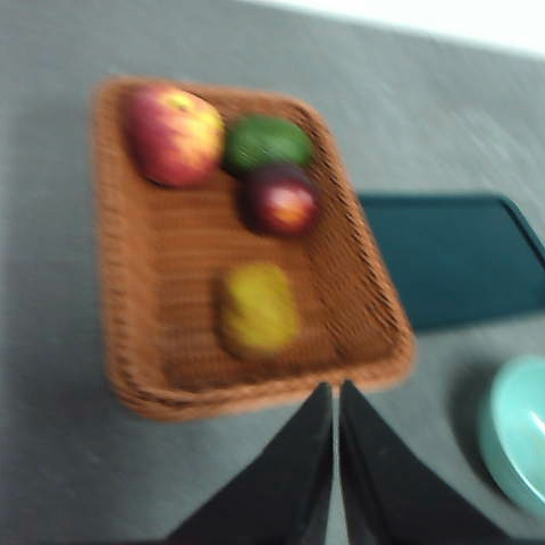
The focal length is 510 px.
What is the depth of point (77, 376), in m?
0.332
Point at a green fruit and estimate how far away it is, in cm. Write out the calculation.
Location: (267, 143)
Endpoints: (224, 148), (307, 136)
Size in pixels = √((307 − 224)² + (148 − 136)²) = 84 px
True size ≈ 7.3 cm
Distance from the camera = focal length × true size ÷ size in pixels = 510 × 7.3 ÷ 84 = 44.3 cm
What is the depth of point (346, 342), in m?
0.394
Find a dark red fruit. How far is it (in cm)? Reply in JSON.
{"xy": [282, 199], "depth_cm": 40.4}
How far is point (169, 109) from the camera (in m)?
0.392
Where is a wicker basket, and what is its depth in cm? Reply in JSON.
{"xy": [134, 386], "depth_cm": 28.0}
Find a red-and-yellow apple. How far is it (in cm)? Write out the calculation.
Location: (176, 133)
Endpoints: (165, 185), (181, 90)
Size in pixels = √((181 − 165)² + (185 − 90)²) = 96 px
True size ≈ 7.6 cm
Distance from the camera = focal length × true size ÷ size in pixels = 510 × 7.6 ÷ 96 = 40.4 cm
